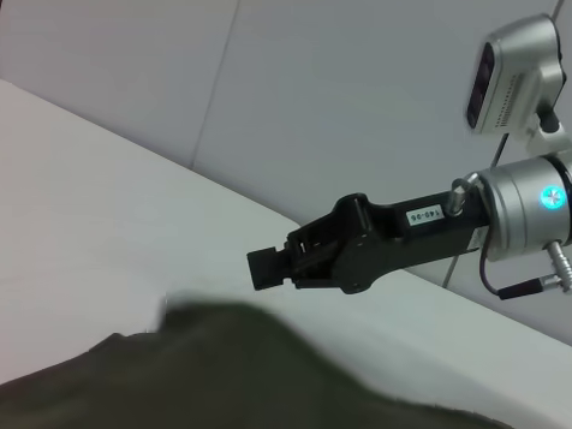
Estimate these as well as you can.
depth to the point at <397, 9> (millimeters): 809
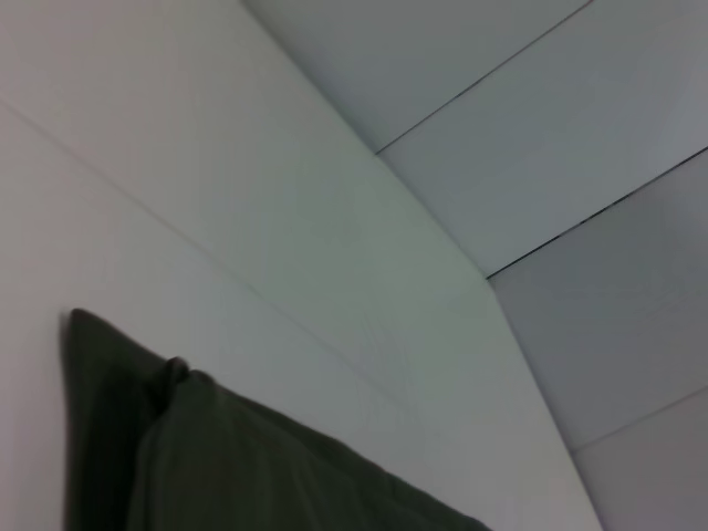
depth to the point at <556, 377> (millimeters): 1107
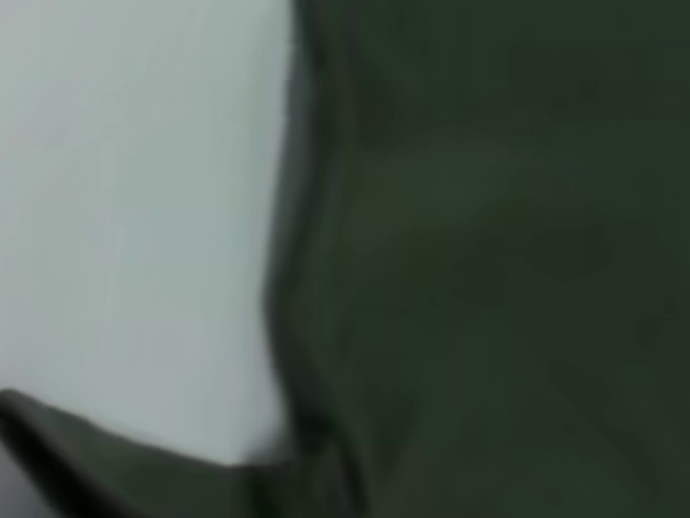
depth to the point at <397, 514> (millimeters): 335
